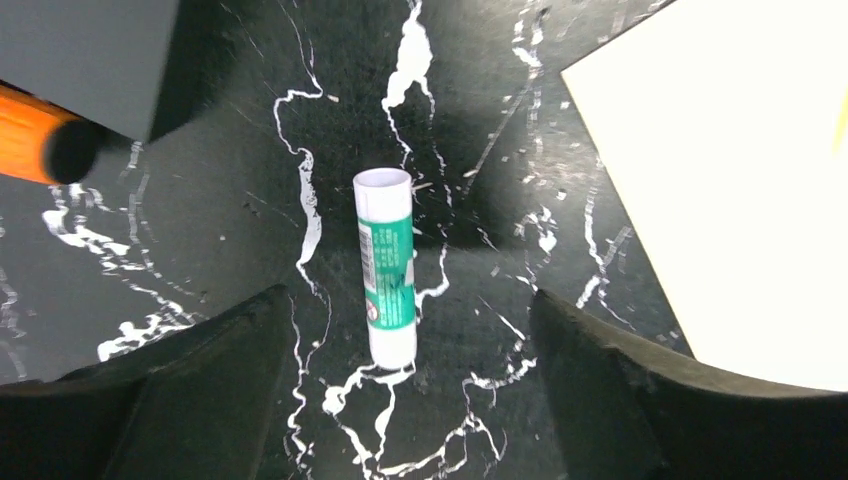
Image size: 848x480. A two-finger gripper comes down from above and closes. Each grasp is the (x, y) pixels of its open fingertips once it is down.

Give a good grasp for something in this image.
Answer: [[339, 274], [441, 274]]

